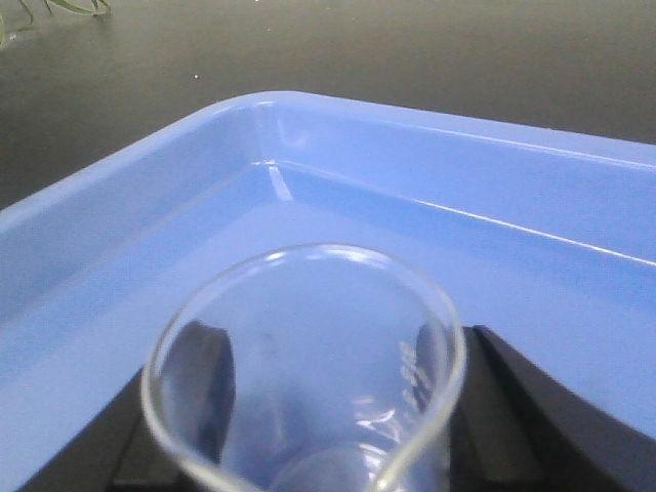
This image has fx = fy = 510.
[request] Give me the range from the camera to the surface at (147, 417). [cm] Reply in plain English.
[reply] The surface at (147, 417) is at a depth of 7.9 cm.
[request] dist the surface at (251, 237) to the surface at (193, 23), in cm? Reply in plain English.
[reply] The distance of the surface at (251, 237) from the surface at (193, 23) is about 45.5 cm.
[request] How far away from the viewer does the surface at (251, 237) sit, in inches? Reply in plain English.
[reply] The surface at (251, 237) sits 8.4 in from the camera.
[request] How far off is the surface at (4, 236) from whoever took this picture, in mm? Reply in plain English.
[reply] The depth of the surface at (4, 236) is 172 mm.
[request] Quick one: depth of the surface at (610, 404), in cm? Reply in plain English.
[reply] Looking through the camera, the surface at (610, 404) is about 13.4 cm away.
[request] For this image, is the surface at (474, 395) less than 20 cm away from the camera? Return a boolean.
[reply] true
